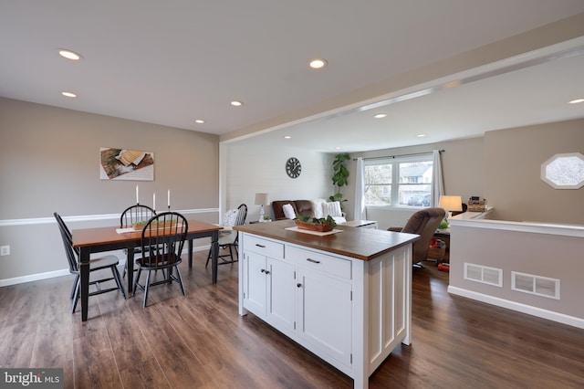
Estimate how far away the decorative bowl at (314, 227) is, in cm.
224.6
